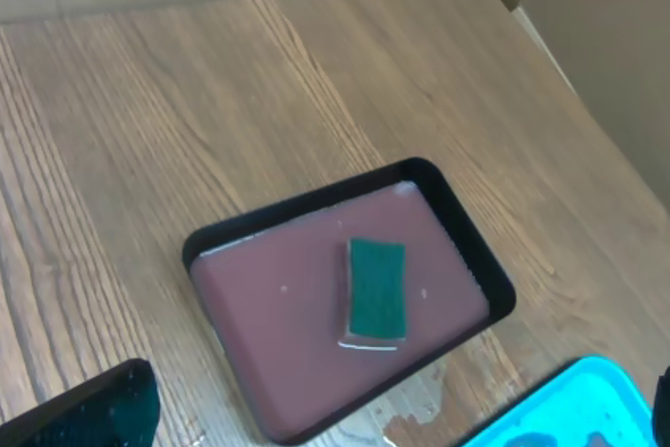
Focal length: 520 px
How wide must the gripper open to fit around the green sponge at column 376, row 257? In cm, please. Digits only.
4.6
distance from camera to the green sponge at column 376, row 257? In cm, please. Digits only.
47.7
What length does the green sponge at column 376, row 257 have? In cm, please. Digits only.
8.8
